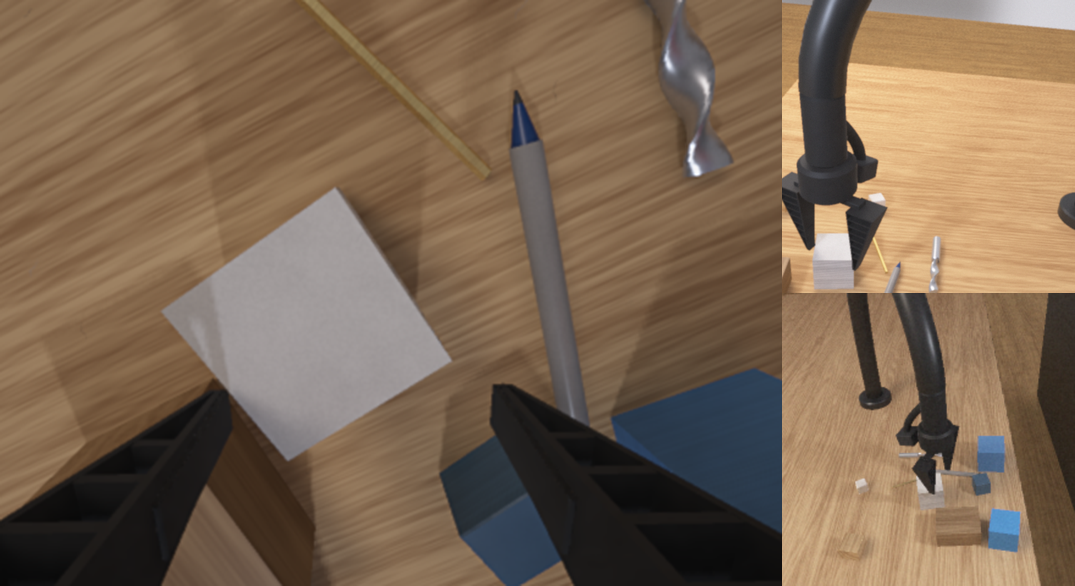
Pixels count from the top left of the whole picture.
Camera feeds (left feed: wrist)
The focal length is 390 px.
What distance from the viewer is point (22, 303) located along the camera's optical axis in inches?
4.79

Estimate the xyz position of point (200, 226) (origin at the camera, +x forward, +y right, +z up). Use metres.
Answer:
(0.123, -0.064, 0.022)

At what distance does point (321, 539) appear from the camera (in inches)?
6.36

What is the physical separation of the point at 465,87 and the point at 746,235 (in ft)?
0.358

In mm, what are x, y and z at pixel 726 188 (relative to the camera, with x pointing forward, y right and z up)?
(141, 108, 35)

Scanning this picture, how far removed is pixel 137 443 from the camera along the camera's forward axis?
0.066m

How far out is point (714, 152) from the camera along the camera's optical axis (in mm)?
128

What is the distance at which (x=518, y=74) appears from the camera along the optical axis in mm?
123

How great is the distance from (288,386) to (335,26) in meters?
0.101

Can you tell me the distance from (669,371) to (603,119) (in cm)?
9.5

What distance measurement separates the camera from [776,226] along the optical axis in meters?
0.147

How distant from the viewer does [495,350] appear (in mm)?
147

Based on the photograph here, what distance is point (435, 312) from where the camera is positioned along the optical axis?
0.141 m
